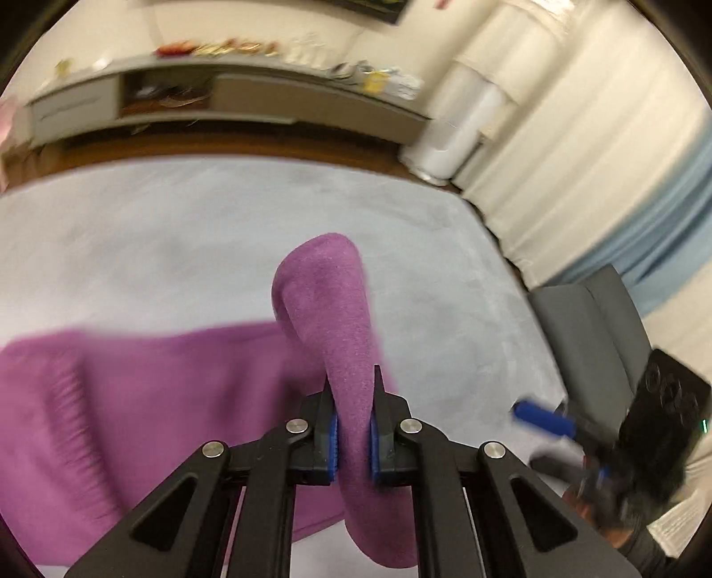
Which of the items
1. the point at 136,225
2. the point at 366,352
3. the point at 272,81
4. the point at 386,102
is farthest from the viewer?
the point at 386,102

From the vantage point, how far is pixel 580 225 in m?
1.066

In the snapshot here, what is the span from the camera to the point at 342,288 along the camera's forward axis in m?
0.106

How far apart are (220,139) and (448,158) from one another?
4.322 ft

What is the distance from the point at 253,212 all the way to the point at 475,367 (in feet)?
1.206

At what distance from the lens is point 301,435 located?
0.250ft

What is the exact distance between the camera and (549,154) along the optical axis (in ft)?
3.571

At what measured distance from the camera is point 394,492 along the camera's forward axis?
76 mm

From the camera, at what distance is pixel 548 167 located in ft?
3.712

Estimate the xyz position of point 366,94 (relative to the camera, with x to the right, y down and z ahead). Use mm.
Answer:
(73, -1037, 1080)

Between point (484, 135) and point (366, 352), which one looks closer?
point (366, 352)

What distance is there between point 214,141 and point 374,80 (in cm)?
87.1

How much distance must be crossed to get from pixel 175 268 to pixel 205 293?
0.048 m

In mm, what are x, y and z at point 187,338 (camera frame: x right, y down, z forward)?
(-146, 31, 212)

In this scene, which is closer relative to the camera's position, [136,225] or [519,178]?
[136,225]

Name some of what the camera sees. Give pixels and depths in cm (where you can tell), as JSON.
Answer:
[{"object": "grey chair", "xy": [592, 338]}, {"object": "long sideboard", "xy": [223, 98], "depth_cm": 88.2}, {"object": "purple garment", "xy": [156, 400], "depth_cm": 17.3}, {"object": "grey table", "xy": [156, 231], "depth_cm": 25.9}]

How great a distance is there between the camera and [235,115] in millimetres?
992

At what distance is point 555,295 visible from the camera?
804 millimetres
